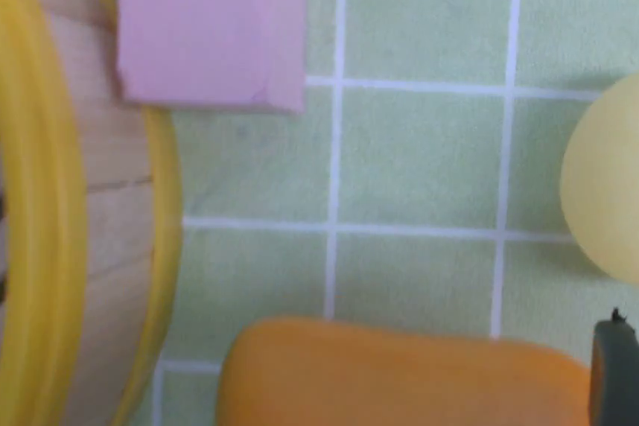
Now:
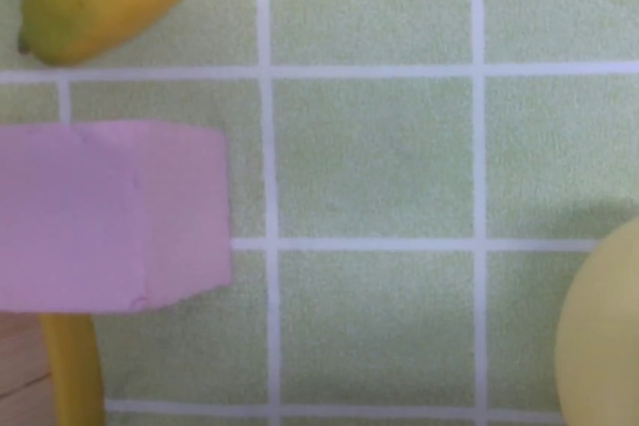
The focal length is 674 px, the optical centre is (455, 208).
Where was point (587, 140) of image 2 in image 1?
[602, 7]
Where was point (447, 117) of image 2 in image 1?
out of view
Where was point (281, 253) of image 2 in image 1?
[345, 90]
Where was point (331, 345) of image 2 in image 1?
[382, 171]
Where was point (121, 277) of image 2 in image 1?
[248, 74]
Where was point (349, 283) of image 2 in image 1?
[400, 118]
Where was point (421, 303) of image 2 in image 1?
[460, 137]
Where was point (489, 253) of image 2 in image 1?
[516, 99]
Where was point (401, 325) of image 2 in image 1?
[442, 155]
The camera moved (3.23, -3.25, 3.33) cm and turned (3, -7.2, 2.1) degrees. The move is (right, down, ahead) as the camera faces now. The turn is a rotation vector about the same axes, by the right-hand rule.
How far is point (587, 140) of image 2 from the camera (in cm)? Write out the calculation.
Match in image 1: (602, 7)
Lens distortion: small
With the camera's turn undone = (602, 7) rotated by (-3, 7.2, -2.1) degrees = (684, 32)
Disparity in y = 32 - 140 = -108 px
Pixels from centre = 32 - 208 = -176 px
Depth = (focal length * move down - pixels from centre * move ahead) / disparity = (674 * (-3.25) - (-176) * 3.33) / (-108) = (-2190.5 - (-586.08)) / (-108) = -1604.42 / (-108) = 14.9 cm
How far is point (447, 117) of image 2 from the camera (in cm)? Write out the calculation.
Match in image 1: out of view, so can't triangulate
Estimated depth ≈ 15.2 cm
